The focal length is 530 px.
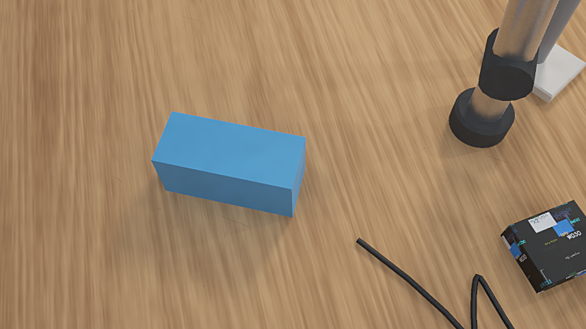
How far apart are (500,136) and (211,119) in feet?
1.06

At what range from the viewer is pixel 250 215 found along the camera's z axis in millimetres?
577

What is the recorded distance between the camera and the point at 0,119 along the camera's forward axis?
64.4 centimetres

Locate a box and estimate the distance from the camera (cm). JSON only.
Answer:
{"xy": [554, 246], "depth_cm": 52.6}

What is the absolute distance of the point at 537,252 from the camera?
0.52 meters

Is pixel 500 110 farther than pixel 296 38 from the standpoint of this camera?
No

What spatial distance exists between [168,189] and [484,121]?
361 millimetres

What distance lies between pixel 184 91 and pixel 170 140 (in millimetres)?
135

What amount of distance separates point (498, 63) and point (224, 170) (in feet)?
0.94

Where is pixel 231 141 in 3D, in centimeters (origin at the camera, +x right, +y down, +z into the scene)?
(-6.3, -2.4, 54.4)

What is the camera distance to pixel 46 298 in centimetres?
53.4

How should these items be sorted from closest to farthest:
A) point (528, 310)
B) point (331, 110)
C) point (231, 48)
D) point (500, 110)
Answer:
point (528, 310) → point (500, 110) → point (331, 110) → point (231, 48)

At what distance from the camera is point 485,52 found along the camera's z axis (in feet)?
1.76

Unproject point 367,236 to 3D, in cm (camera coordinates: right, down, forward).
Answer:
(7.9, 7.7, 56.3)

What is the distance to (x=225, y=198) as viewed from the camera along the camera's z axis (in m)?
0.57

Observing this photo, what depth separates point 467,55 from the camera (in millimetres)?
686

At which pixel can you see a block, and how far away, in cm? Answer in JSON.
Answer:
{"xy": [231, 163], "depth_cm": 53.1}

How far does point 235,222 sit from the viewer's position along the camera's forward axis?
57.3 centimetres

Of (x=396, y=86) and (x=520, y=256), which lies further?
(x=396, y=86)
